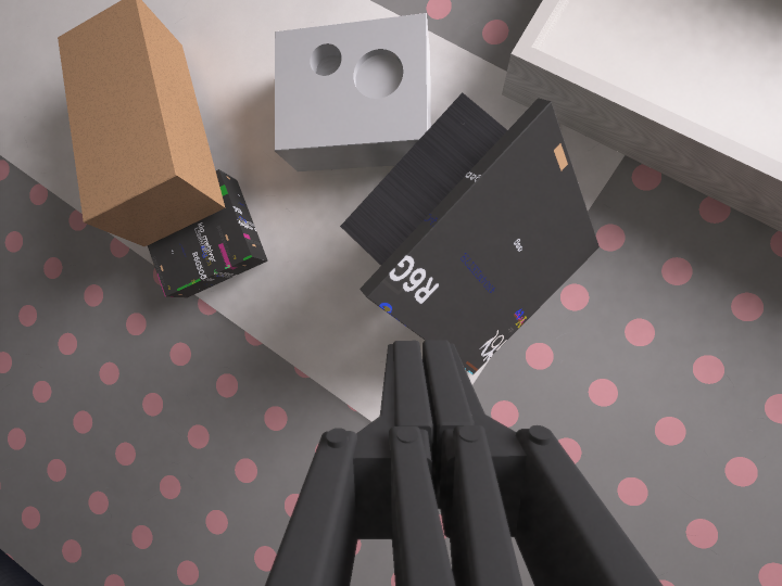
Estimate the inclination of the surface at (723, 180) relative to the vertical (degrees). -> 0
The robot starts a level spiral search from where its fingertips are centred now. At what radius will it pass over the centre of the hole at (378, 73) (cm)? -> 18.2
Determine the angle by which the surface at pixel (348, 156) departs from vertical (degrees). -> 0
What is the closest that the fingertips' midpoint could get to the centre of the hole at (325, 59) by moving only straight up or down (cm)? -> 20.5
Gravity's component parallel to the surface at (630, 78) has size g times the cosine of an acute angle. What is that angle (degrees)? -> 90
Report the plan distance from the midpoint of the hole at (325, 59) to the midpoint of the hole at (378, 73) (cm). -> 3.8
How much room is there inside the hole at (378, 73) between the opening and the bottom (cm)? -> 0.6
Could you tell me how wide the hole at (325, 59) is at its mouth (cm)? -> 2.2
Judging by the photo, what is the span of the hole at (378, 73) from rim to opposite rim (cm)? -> 3.4
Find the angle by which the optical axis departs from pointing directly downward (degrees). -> 9
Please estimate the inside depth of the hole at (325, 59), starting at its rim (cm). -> 1.3
